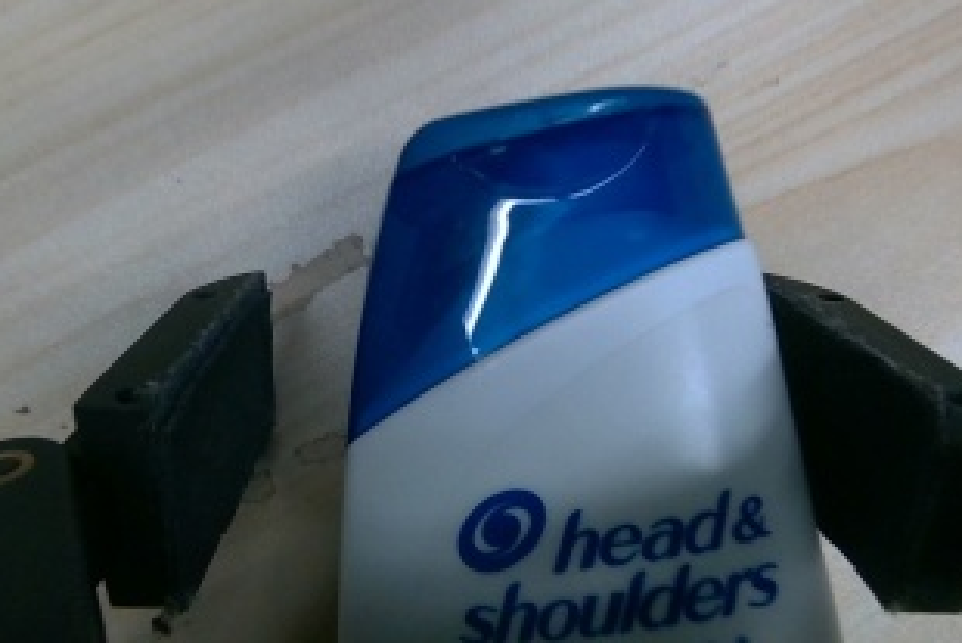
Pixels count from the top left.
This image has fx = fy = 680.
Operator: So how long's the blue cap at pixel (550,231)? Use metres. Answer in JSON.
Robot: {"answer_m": 0.046}
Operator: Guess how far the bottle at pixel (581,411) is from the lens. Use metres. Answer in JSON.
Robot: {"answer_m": 0.071}
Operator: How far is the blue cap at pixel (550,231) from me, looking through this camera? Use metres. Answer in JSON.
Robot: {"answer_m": 0.075}
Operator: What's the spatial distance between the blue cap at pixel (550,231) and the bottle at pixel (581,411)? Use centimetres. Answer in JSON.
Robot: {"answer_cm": 2.0}
